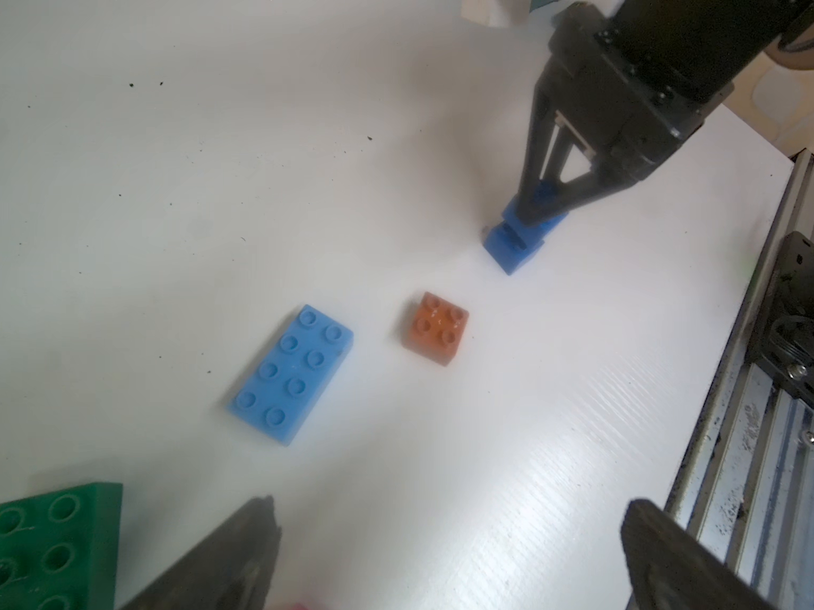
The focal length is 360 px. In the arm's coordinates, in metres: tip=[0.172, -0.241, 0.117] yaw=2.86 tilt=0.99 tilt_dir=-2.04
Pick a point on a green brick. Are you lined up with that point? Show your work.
Green brick: at (54, 543)
Where the gripper would land if it went straight down: (397, 517)
Offset right in the image ≈ -0.132 m
Offset up in the image ≈ -0.008 m
Image right, in the arm's axes = (cos(yaw), sin(yaw)) = (cos(2.86), sin(2.86)) = (-0.961, 0.278)
Image up, in the arm's axes = (-sin(yaw), cos(yaw)) = (-0.278, -0.961)
Move = offset right * image right + offset up * image up = -0.132 * (-0.961, 0.278) + (-0.008) * (-0.278, -0.961) = (0.129, -0.029) m
Goal = tip + move = (0.172, -0.241) + (0.129, -0.029) = (0.301, -0.270) m
Length of the move = sqrt(0.129^2 + (-0.029)^2) = 0.132 m
Lined up (within 0.02 m)? 0.132 >= 0.02, so no
